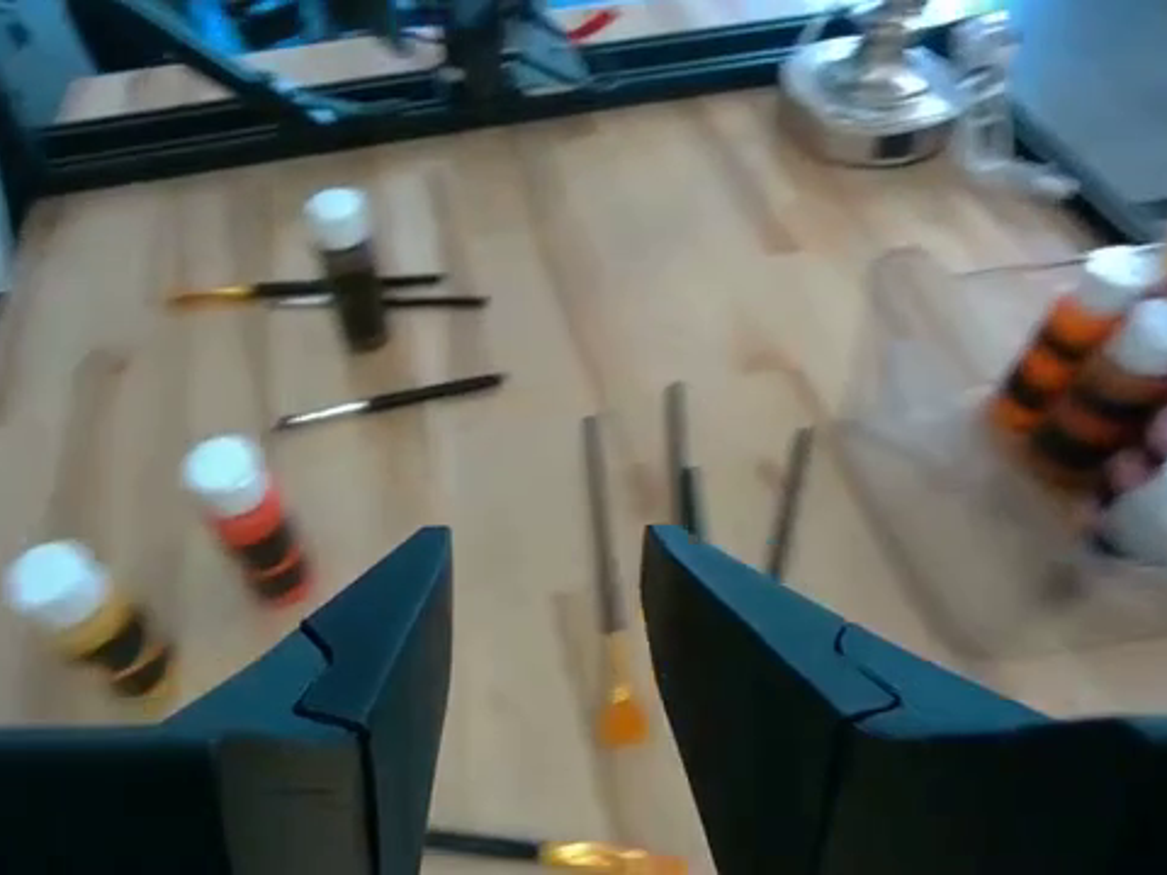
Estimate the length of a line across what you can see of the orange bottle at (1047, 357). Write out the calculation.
Real size ~ 10.6 cm
Edges: (993, 422), (1137, 251)
Apparent size = sqrt((1137 - 993)**2 + (422 - 251)**2) = 224 px
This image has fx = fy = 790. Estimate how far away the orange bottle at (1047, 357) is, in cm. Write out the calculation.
Depth = focal length * real size / apparent size = 790 * 10.6 / 224 = 37.4 cm
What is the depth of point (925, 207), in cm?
54.0
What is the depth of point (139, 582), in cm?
39.3
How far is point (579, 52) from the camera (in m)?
0.644
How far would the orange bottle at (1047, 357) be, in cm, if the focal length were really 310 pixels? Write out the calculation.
Depth = focal length * real size / apparent size = 310 * 10.6 / 224 = 14.7 cm
